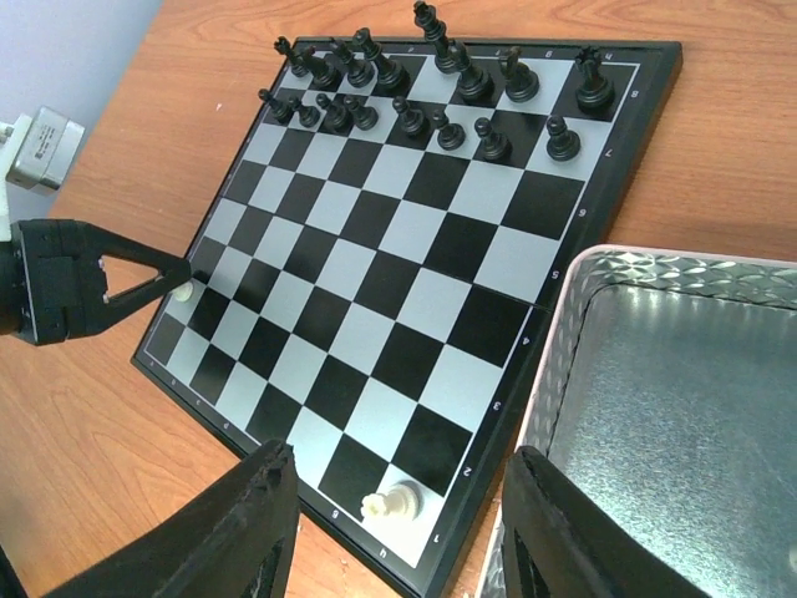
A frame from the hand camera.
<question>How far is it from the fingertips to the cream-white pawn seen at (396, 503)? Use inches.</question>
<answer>5.1in</answer>
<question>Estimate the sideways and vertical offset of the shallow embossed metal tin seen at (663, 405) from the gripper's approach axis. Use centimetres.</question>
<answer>10.4cm right, 5.6cm down</answer>
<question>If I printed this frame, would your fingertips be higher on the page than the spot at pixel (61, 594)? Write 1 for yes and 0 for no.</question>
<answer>1</answer>
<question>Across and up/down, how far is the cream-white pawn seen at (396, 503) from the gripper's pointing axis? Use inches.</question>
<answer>0.1in left, 4.1in down</answer>
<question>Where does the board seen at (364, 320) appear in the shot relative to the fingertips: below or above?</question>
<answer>above</answer>
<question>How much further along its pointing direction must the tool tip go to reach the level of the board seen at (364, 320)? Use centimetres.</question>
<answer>15.9cm</answer>
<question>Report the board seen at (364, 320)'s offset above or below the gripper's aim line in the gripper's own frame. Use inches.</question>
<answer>2.4in down</answer>
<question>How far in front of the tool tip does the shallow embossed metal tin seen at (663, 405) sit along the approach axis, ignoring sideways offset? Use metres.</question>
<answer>0.084m</answer>
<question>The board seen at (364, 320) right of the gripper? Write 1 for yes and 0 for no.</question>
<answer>0</answer>
